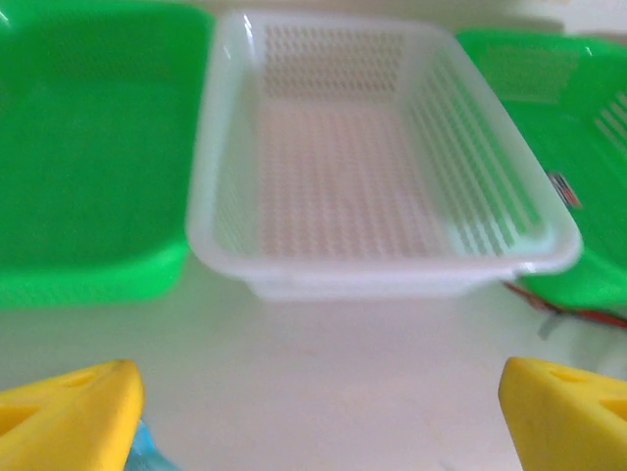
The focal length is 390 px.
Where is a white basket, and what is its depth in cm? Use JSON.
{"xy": [364, 167], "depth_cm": 42.9}
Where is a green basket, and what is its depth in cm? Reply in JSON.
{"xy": [560, 85], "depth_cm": 52.8}
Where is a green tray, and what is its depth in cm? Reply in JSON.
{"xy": [101, 78], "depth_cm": 46.9}
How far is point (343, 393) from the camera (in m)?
0.28
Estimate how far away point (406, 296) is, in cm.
34.0
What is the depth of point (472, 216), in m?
0.36
